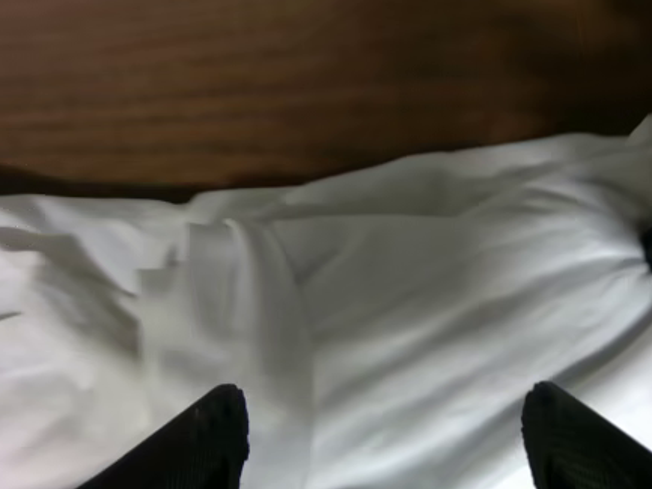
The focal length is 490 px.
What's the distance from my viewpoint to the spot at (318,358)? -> 17.6 cm
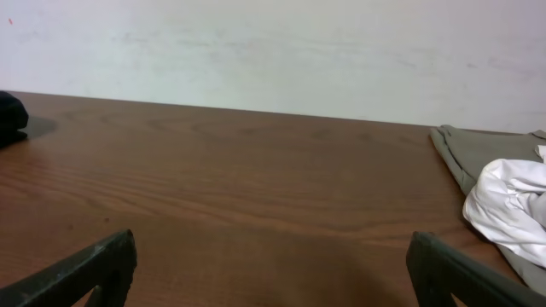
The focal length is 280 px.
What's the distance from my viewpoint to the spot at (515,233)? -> 29.2 cm
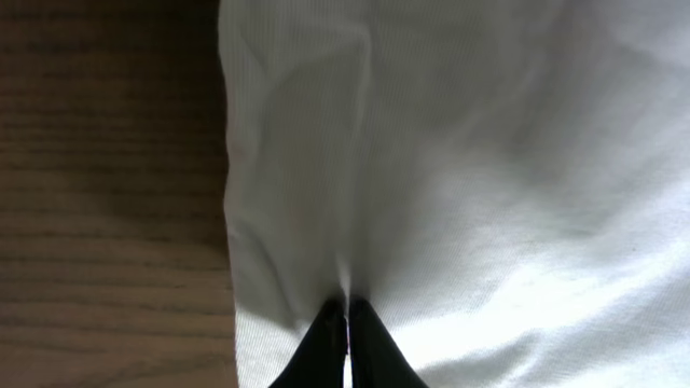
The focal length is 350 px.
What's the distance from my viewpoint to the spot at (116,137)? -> 7.1 cm
